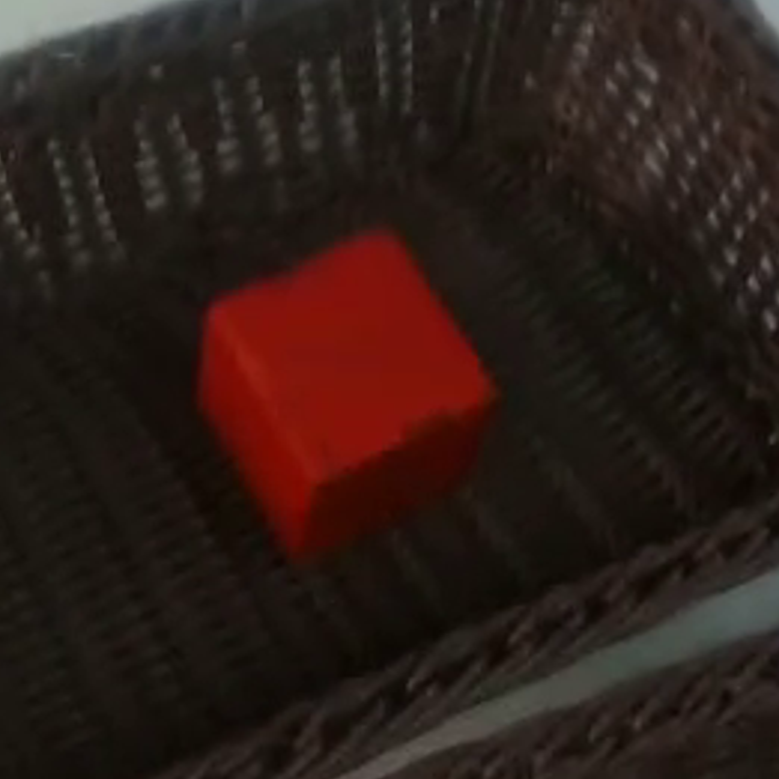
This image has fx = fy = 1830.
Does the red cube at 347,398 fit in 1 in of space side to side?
no
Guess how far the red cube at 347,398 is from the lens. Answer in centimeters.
The depth is 40.6 cm.
